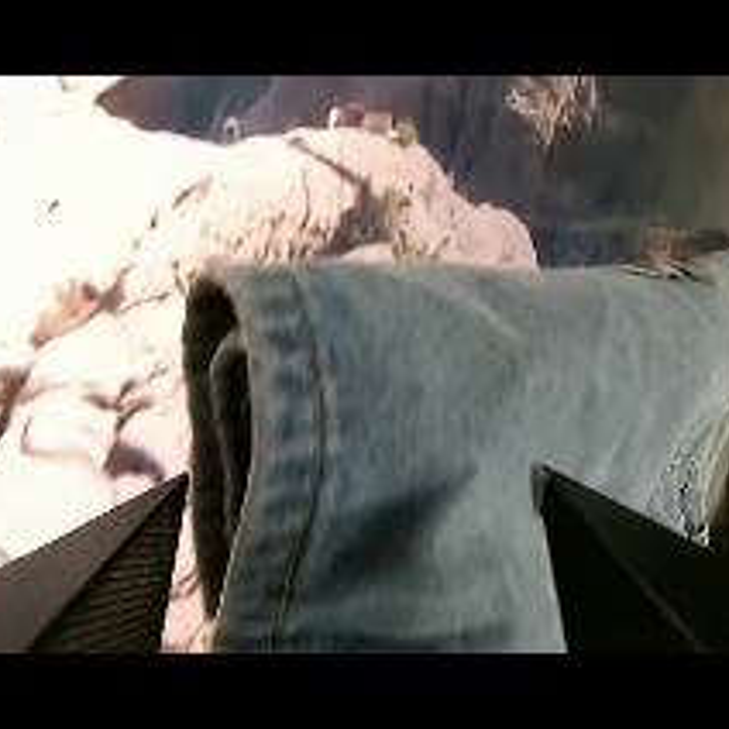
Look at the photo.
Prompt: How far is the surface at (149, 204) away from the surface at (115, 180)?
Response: 1.0 centimeters

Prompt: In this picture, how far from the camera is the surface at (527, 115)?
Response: 28.2 centimeters

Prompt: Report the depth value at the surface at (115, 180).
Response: 18.5 centimeters

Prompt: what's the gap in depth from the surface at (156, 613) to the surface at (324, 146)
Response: 10.9 centimeters

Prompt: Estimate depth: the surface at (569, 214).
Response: 31.6 centimeters

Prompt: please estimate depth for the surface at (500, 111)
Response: 27.1 centimeters

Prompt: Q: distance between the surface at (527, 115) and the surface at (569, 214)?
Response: 5.0 centimeters

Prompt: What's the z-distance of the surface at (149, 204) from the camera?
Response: 19.2 centimeters

